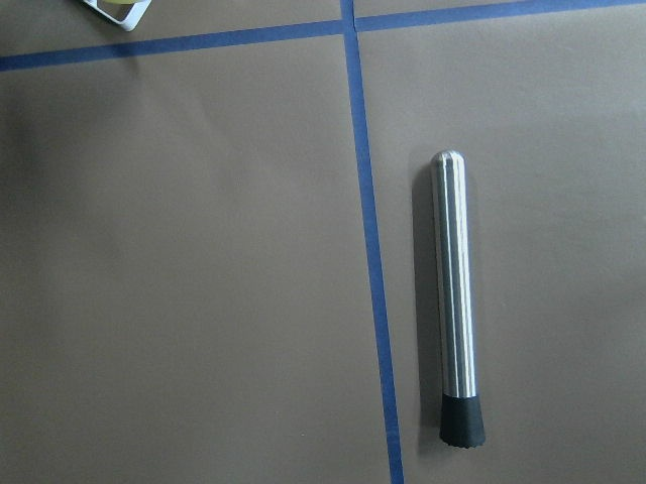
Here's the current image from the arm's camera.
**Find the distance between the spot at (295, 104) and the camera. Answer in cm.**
33.6 cm.

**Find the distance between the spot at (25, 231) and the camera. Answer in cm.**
33.6 cm.

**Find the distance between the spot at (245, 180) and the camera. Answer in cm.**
33.8 cm.

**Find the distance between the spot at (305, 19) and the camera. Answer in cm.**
33.1 cm.

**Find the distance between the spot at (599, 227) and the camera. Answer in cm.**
34.8 cm.

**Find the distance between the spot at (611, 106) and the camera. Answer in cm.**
34.2 cm.

